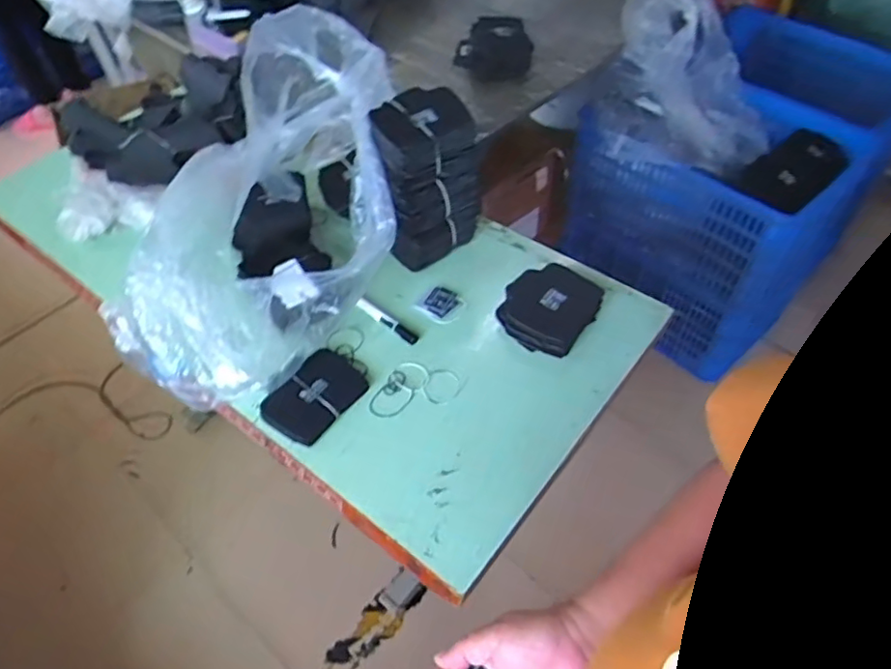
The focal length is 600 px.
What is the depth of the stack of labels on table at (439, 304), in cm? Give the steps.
Opposite edges: (424, 294), (455, 317)
Actual size across the line of sight ≈ 6.0 cm
Apparent size = √((455 - 424)² + (317 - 294)²) = 39 px
Depth = focal length × actual size / apparent size = 600 × 6.0 / 39 = 92.3 cm
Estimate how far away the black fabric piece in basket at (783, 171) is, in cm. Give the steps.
Opposite edges: (758, 201), (831, 138)
Actual size across the line of sight ≈ 21.9 cm
Apparent size = √((831 - 758)² + (201 - 138)²) = 96 px
Depth = focal length × actual size / apparent size = 600 × 21.9 / 96 = 136.9 cm
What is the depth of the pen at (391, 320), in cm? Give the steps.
Opposite edges: (358, 300), (416, 342)
Actual size across the line of sight ≈ 10.8 cm
Apparent size = √((416 - 358)² + (342 - 300)²) = 72 px
Depth = focal length × actual size / apparent size = 600 × 10.8 / 72 = 90.0 cm
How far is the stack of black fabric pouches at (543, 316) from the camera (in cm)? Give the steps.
Opposite edges: (507, 286), (584, 329)
Actual size across the line of sight ≈ 13.3 cm
Apparent size = √((584 - 507)² + (329 - 286)²) = 88 px
Depth = focal length × actual size / apparent size = 600 × 13.3 / 88 = 90.7 cm
